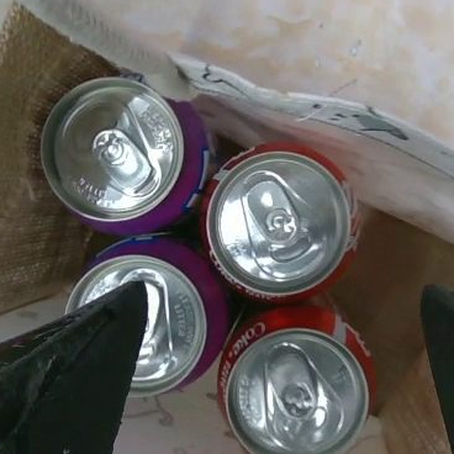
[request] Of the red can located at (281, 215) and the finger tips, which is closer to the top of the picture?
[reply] the red can located at (281, 215)
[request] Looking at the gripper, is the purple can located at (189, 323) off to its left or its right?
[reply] left
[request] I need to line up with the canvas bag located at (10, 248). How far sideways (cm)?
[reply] left by 10.4 cm
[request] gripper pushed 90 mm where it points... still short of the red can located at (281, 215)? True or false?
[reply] false
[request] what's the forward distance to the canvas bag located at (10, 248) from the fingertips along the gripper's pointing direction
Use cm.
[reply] 3.0 cm
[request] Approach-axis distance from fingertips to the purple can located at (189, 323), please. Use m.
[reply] 0.008 m
